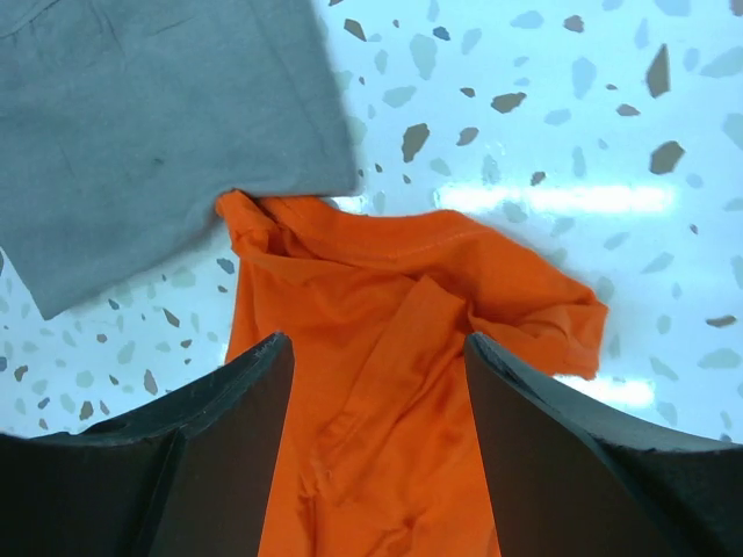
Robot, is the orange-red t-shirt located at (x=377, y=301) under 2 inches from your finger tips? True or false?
False.
